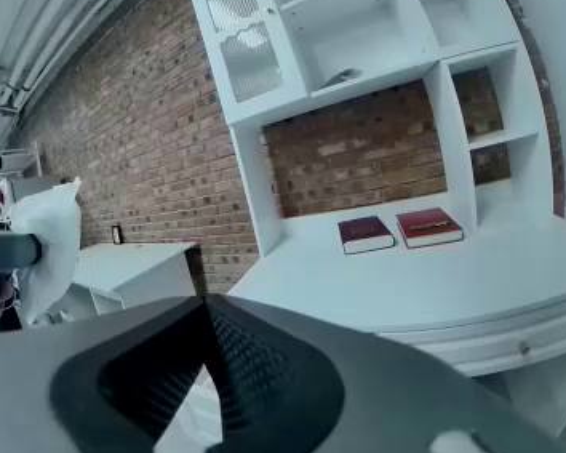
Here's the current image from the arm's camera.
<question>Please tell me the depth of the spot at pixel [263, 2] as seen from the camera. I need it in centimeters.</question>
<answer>60.1</answer>
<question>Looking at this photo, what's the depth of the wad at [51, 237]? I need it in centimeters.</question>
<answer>13.1</answer>
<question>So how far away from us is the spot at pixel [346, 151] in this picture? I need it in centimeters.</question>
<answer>101.4</answer>
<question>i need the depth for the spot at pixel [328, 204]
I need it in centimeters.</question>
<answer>110.8</answer>
